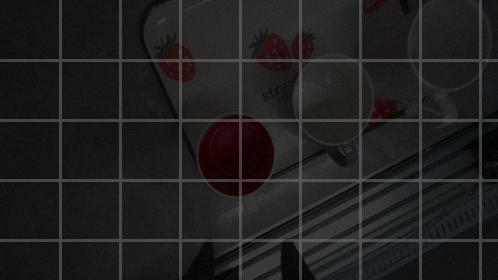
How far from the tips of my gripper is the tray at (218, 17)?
27.7 centimeters
